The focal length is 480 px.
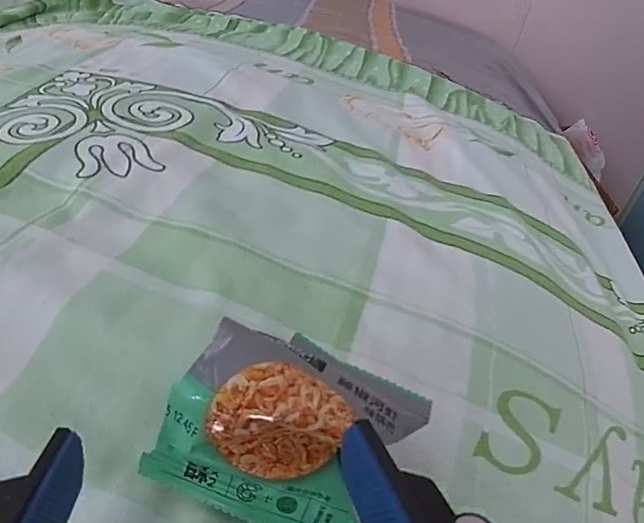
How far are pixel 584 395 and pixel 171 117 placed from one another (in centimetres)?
34.7

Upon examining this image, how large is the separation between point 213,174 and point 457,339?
180mm

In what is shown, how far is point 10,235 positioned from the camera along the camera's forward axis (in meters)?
0.21

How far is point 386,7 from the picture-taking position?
1169 millimetres

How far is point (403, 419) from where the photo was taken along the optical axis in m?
0.15

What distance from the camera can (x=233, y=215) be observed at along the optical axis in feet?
0.90

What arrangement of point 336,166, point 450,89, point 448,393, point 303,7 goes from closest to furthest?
1. point 448,393
2. point 336,166
3. point 450,89
4. point 303,7

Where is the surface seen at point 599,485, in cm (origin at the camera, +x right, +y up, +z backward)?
(15.5, -10.8, -20.3)

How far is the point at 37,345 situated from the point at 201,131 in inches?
8.70

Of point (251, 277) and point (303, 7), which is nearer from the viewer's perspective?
point (251, 277)

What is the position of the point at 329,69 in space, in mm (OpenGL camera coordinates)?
(18, 236, -560)

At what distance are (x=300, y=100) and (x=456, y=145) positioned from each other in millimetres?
157

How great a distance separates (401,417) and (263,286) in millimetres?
109

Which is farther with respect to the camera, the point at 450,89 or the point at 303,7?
the point at 303,7

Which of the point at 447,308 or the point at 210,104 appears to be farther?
the point at 210,104

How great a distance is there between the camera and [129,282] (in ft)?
0.70

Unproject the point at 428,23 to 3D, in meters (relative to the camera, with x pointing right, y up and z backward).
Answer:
(0.309, 0.628, -1.145)

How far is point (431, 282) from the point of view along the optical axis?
276mm

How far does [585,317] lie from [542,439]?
0.14 m

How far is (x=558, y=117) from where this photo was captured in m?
1.37

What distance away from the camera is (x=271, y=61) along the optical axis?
0.53m

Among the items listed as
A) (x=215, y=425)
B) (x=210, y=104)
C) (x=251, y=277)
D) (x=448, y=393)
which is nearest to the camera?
(x=215, y=425)

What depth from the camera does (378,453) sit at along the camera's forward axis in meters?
0.10
